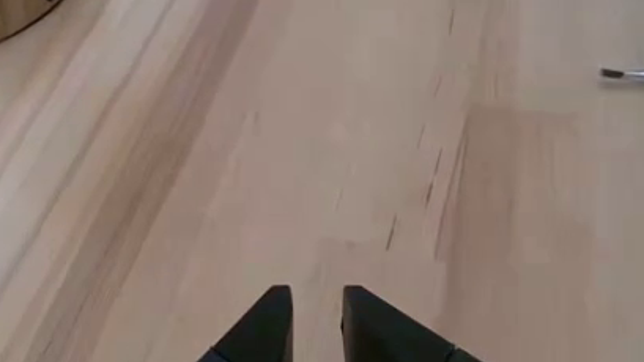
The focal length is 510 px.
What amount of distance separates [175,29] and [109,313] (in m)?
0.155

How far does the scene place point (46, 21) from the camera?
0.925 ft

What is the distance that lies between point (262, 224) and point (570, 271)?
0.359 feet

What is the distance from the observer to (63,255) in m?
0.195

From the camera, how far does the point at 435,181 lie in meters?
0.201

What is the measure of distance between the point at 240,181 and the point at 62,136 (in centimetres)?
9.4

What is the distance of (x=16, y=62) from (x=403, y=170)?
21.4 centimetres

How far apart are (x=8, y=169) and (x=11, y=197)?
1.7cm

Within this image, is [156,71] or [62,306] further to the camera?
[156,71]

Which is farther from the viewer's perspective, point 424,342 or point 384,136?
point 384,136

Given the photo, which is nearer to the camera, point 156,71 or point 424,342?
point 424,342

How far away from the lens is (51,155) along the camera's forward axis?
226 mm

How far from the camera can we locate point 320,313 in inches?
6.88

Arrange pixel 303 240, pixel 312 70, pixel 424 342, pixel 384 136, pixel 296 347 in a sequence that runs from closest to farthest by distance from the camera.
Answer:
pixel 424 342 < pixel 296 347 < pixel 303 240 < pixel 384 136 < pixel 312 70

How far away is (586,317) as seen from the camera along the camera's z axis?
169 millimetres

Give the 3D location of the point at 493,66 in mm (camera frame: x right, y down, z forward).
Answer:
(73, -48, 232)

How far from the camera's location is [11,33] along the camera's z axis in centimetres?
27.5

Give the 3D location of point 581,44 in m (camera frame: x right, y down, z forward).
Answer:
(0.110, -0.058, 0.235)

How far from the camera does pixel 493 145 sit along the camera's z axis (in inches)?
8.22

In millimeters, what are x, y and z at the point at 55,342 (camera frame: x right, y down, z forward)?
(-98, 59, 175)

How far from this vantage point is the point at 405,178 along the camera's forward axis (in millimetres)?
203

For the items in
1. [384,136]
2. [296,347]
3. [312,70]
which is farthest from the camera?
[312,70]

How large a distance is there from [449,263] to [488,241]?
0.017 m
